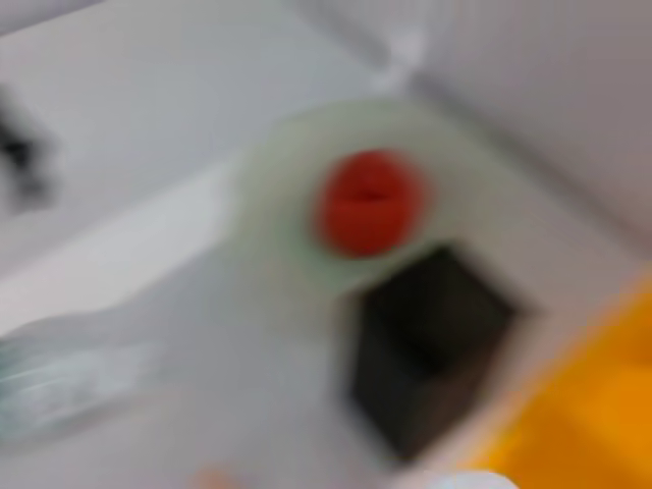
Q1. What's the distance to the point at (356, 92) from the camera position (cm)?
A1. 63.4 cm

Q2. Tell me how far into the scene the orange at (367, 202) sits, measured from the camera. Use cm.
A2. 47.4 cm

Q3. Please report the distance between the lens and the fruit plate at (276, 195). Use cm.
A3. 51.6 cm

Q4. Camera-to-point at (232, 82) range (cm)?
A4. 65.6 cm

Q5. Calculate the distance from the point at (191, 468) to the point at (356, 92). Use cm.
A5. 40.3 cm

Q6. Is it the case that the point at (566, 134) lies farther from the camera than the point at (191, 468)? Answer yes or no.
A6. yes

Q7. How far does the point at (176, 314) lie from the point of view of this shot (cm)?
A7. 46.1 cm

Q8. How far back from the lens is the point at (213, 209) (cm)?
A8. 53.5 cm

